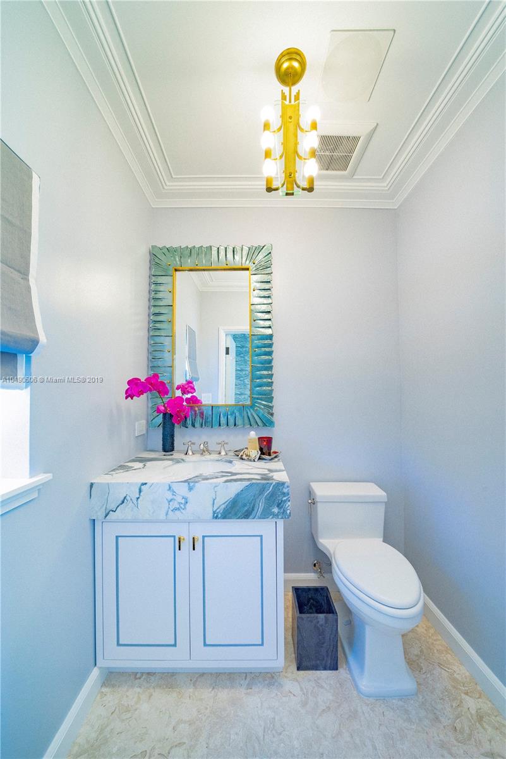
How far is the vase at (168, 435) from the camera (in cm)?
158.7
